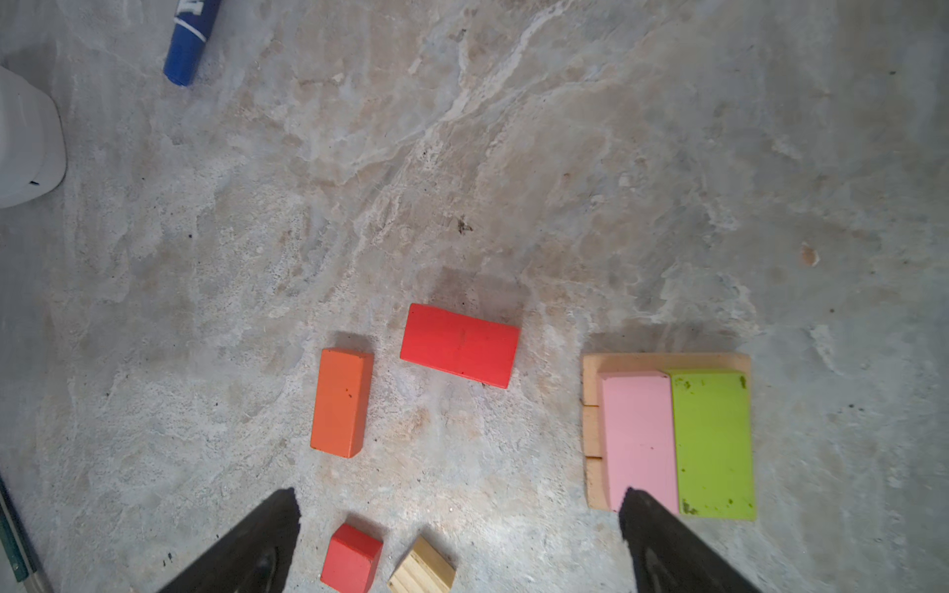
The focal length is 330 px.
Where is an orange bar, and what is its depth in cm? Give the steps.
Pixel: (344, 379)
Edges: (316, 399), (367, 406)
Span in pixels = sqrt((367 - 316)^2 + (406 - 399)^2) = 51 px
Physical span ≈ 3.2 cm
Depth = focal length * physical span / span in pixels = 330 * 3.2 / 51 = 20.7 cm
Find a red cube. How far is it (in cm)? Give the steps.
Pixel: (354, 552)
Edges: (327, 554), (376, 568)
Span in pixels = sqrt((376 - 327)^2 + (568 - 554)^2) = 51 px
Physical span ≈ 3.3 cm
Depth = focal length * physical span / span in pixels = 330 * 3.3 / 51 = 21.4 cm
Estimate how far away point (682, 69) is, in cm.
17.6
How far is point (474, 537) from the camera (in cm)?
20.2
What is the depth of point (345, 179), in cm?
22.2
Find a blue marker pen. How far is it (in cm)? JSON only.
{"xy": [179, 58], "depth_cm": 23.7}
